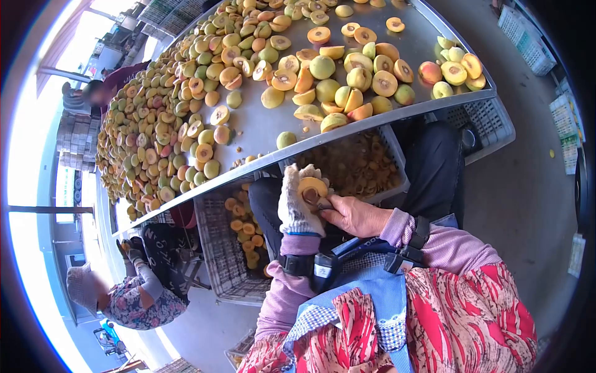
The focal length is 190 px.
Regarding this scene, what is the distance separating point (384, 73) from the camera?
13.04 inches

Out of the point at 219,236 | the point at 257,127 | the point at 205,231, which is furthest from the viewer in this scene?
the point at 219,236

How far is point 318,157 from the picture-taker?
26.08 inches

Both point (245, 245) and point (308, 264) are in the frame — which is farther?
point (245, 245)

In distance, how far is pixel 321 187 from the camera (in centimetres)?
33.7

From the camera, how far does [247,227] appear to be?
2.824 ft

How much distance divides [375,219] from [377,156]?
373mm

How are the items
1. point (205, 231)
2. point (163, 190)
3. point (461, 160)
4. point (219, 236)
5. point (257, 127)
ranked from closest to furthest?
point (461, 160), point (257, 127), point (163, 190), point (205, 231), point (219, 236)

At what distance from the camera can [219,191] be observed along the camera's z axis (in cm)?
90.4

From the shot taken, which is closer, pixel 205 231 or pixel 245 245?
pixel 205 231

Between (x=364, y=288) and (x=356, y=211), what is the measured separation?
11.8cm

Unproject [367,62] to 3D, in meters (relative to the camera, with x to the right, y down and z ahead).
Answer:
(0.154, -0.295, 0.345)

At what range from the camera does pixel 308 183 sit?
330mm

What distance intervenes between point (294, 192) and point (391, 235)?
0.167 meters

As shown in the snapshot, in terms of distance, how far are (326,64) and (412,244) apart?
1.393 ft

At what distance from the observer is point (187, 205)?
0.893 m

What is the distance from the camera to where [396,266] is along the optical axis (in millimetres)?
237

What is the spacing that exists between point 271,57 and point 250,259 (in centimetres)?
87.9

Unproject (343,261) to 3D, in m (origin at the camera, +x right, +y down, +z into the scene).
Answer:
(0.080, 0.132, 0.334)

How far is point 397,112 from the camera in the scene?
1.050ft

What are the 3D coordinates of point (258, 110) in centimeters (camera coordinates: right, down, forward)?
(-11.9, -23.1, 50.2)

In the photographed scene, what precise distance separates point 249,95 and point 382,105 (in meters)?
0.392

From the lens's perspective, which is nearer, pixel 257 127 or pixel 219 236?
pixel 257 127
